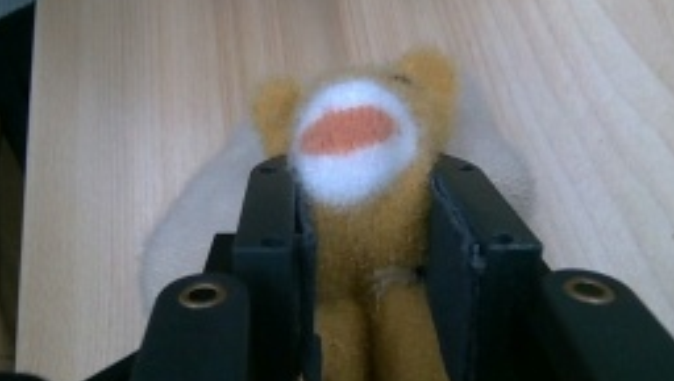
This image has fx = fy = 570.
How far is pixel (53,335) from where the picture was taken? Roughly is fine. From the viewpoint of this photo, pixel (53,335) is 202 mm away.
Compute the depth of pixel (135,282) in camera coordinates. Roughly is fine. Pixel (135,282) lies at roughly 205 mm from the camera.
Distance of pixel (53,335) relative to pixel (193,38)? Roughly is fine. The direct distance between pixel (193,38) and pixel (53,335) works out to 129 mm.
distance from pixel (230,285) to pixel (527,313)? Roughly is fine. In the real scene, pixel (230,285) and pixel (527,313) are separated by 37 mm, point to point.
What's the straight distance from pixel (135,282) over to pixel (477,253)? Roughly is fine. Going straight from pixel (135,282) to pixel (477,253) covers 162 mm.
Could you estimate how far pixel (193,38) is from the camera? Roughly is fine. Measured from the camera, pixel (193,38) is 239 mm away.
